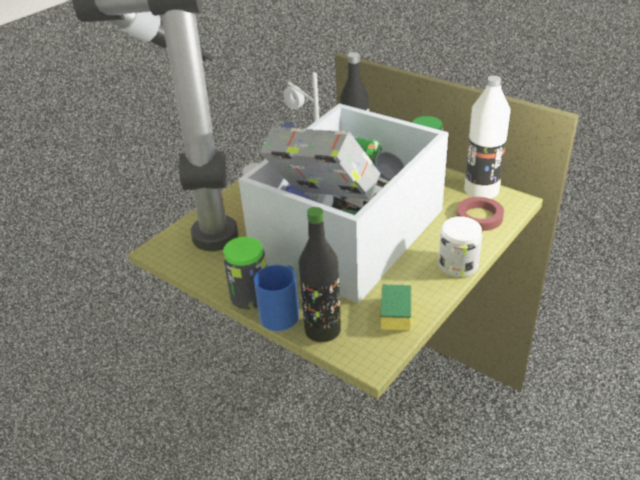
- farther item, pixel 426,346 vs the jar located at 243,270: Pixel 426,346.
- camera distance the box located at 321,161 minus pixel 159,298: -1.42 metres.
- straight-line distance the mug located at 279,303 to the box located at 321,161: 0.30 metres.
